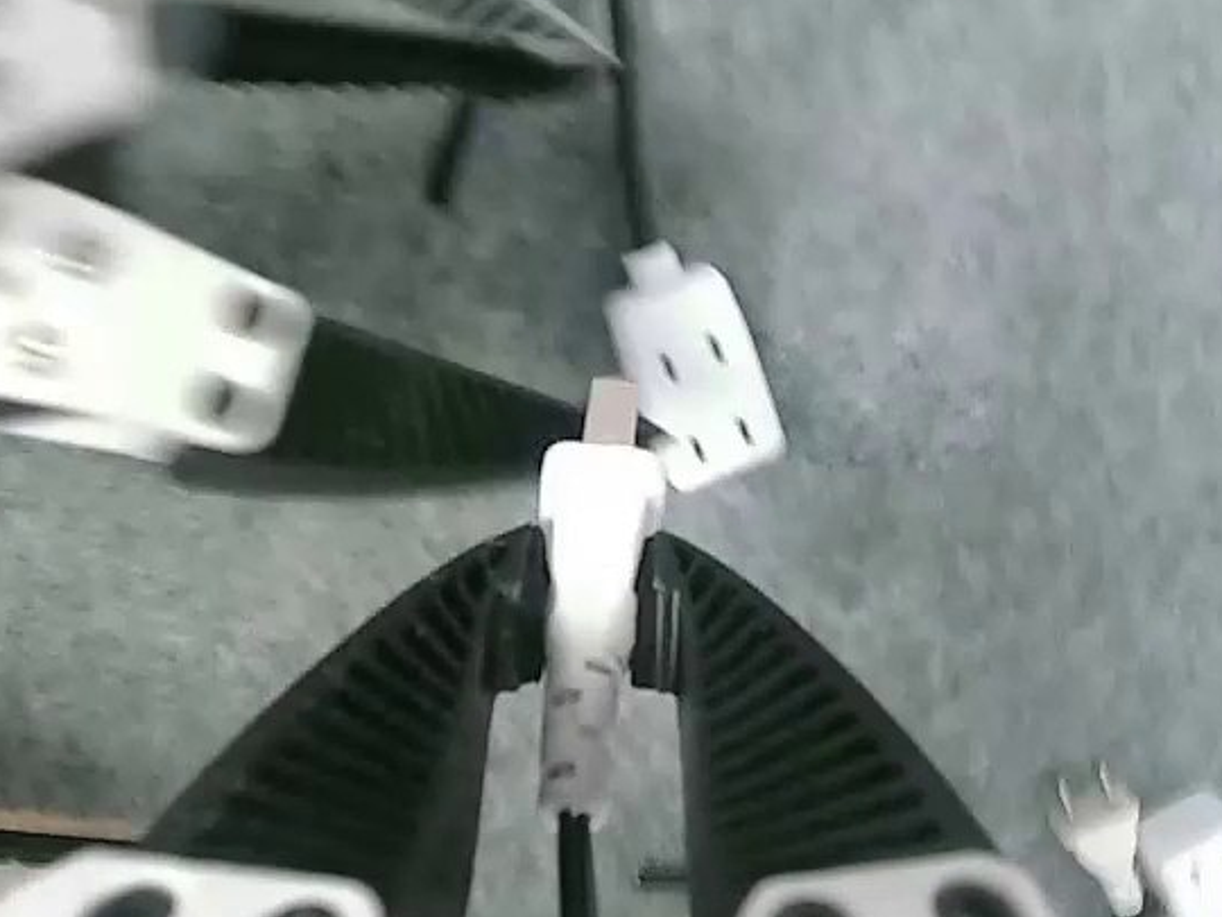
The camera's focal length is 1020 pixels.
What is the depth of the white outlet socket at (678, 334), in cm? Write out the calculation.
Actual size ≈ 5.8 cm
Opposite edges: (642, 247), (737, 475)
Size in pixels = √((737 - 642)² + (475 - 247)²) = 247 px
Depth = focal length · actual size / size in pixels = 1020 · 5.8 / 247 = 24.0 cm
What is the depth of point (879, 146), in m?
0.250
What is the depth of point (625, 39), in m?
0.235
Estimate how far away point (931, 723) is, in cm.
28.7
